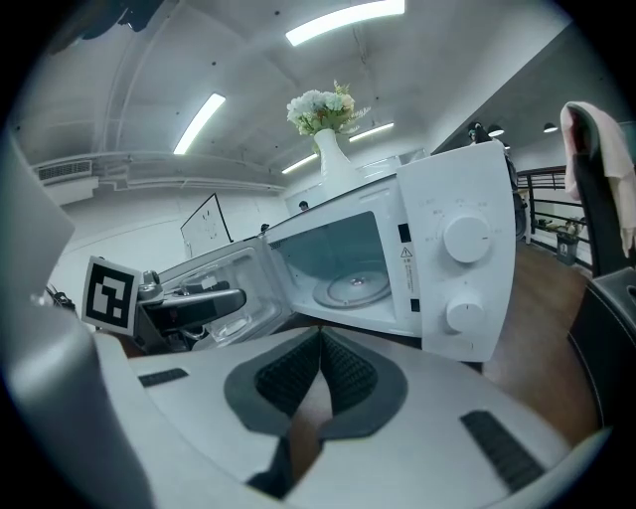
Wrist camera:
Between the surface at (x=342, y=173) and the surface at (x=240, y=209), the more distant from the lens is the surface at (x=240, y=209).
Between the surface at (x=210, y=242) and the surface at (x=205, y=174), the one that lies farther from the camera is the surface at (x=205, y=174).
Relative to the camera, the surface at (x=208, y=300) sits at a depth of 13 cm.
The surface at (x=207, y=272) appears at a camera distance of 27 cm.
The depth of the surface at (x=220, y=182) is 305 cm.
